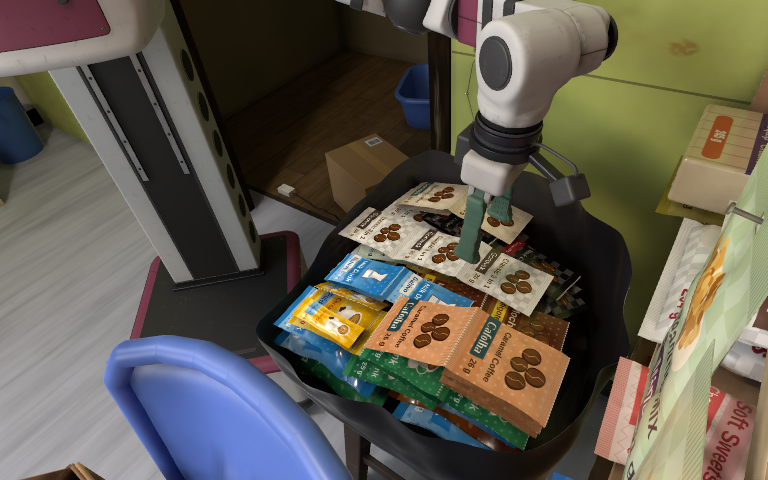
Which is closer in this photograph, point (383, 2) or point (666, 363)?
point (666, 363)

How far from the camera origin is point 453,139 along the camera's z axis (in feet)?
2.929

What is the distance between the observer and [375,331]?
1.756ft

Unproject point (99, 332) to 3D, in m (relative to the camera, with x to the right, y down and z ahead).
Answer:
(-0.825, 0.268, 1.362)

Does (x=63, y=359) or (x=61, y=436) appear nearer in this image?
(x=61, y=436)

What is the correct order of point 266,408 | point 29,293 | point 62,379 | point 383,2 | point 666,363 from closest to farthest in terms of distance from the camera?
1. point 666,363
2. point 266,408
3. point 383,2
4. point 62,379
5. point 29,293

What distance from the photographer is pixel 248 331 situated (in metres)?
1.010

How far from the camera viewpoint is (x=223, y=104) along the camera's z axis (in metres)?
2.210

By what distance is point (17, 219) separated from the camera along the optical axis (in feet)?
5.948

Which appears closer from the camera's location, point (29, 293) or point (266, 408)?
point (266, 408)

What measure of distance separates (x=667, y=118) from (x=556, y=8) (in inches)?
14.05

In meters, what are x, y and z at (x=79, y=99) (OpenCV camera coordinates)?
(-0.516, -0.238, 0.797)

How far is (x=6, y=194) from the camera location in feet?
6.400

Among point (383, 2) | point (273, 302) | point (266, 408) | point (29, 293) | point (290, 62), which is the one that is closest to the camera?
point (266, 408)

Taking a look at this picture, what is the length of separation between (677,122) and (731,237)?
571 millimetres

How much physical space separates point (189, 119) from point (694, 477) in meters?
0.902

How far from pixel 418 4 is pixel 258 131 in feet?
5.632

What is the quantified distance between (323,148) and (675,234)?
1.471 meters

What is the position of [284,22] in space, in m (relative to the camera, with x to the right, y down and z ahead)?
(-0.494, -1.080, 2.333)

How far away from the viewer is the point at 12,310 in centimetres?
146.0

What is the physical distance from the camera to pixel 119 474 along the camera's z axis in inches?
41.57

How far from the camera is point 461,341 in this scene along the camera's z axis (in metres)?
0.477

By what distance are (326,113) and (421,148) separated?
55.7 centimetres
